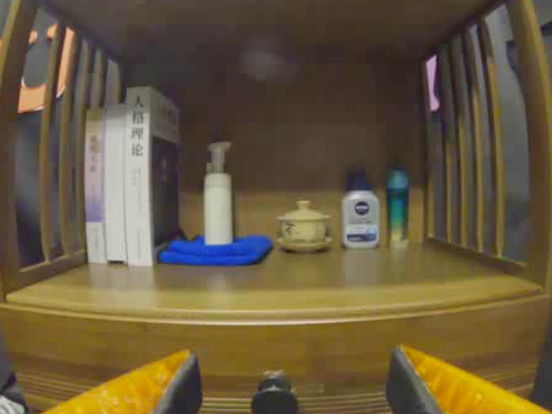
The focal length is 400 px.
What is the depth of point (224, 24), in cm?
49.5
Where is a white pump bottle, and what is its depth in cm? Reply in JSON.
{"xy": [216, 182], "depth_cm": 61.9}
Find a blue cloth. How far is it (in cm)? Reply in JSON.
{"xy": [183, 253], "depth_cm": 52.2}
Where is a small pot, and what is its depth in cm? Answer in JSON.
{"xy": [305, 225], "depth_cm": 60.1}
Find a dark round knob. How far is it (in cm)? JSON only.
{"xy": [271, 399], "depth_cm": 27.9}
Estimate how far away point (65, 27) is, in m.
0.402
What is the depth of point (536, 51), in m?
0.326
